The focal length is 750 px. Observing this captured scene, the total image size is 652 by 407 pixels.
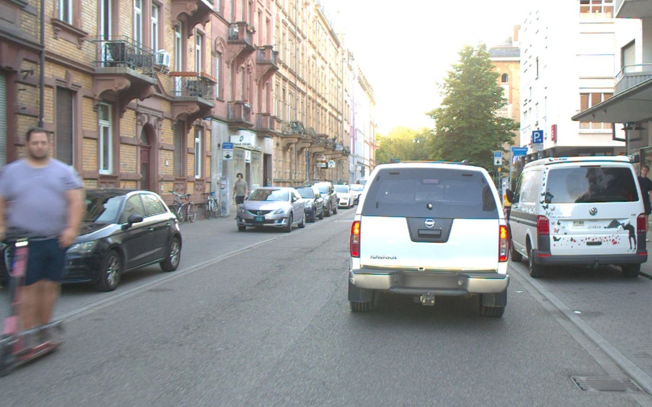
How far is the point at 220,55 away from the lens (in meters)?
34.9

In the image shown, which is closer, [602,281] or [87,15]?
[602,281]

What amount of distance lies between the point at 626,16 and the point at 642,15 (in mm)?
467

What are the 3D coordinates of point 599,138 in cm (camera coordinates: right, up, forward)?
(1434, 322, 3842)

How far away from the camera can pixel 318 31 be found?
66.9 meters

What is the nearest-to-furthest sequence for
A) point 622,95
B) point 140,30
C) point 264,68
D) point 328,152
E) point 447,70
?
point 622,95
point 140,30
point 264,68
point 447,70
point 328,152

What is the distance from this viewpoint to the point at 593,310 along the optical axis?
30.8 ft

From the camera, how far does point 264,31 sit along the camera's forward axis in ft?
142

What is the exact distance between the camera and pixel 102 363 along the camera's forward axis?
6800 mm

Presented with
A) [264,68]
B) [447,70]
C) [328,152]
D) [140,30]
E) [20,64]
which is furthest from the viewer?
[328,152]

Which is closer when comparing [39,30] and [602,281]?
[602,281]

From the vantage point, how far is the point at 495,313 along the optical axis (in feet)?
28.1

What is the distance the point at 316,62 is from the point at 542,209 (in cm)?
5403

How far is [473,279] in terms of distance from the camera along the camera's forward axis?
25.4ft

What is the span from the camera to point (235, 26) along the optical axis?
1457 inches

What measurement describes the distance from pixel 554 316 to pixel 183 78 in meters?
22.9

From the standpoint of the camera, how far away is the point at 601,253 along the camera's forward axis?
39.0ft

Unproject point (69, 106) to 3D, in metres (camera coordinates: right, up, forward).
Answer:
(-6.76, 2.45, 20.33)

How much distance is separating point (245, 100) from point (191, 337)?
30208 mm

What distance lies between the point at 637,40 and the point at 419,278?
59.1 ft

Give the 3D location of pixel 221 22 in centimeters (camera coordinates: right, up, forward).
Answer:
(-472, 780, 3420)

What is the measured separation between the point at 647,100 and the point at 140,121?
1552 centimetres

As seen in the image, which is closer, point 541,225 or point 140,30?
point 541,225
